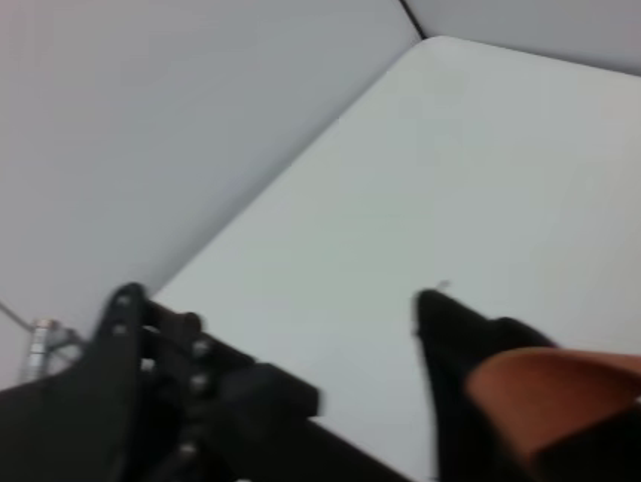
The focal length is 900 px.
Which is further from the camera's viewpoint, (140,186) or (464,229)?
(140,186)

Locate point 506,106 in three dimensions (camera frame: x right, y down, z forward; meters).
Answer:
(0.138, -0.100, 0.667)

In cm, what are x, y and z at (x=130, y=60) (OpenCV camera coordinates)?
(-14.7, -14.0, 70.6)

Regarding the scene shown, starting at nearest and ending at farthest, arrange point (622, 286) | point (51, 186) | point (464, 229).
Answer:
1. point (622, 286)
2. point (464, 229)
3. point (51, 186)

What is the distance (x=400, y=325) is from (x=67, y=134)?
1.016 ft

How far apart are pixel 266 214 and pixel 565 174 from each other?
0.262 metres

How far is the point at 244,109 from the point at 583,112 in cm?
29.3

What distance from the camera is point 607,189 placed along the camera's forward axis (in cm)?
54.9

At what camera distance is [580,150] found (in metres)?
0.586

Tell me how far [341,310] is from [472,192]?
0.121 metres

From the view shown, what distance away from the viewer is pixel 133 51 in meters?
0.705

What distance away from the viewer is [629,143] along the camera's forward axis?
22.33 inches

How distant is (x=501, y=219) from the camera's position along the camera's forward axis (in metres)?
0.582

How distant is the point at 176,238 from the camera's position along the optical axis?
0.778 m

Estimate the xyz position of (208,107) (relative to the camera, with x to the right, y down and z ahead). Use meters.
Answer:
(-0.093, -0.111, 0.755)

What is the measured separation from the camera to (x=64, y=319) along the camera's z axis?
74.6cm

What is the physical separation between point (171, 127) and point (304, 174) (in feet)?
0.378

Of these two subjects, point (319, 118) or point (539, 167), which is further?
point (319, 118)

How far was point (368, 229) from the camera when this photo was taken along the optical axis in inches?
25.76

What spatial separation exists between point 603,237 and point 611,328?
0.227ft

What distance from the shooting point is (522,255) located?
21.55 inches

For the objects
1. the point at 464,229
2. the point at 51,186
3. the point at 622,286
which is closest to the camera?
the point at 622,286

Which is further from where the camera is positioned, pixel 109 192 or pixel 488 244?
pixel 109 192
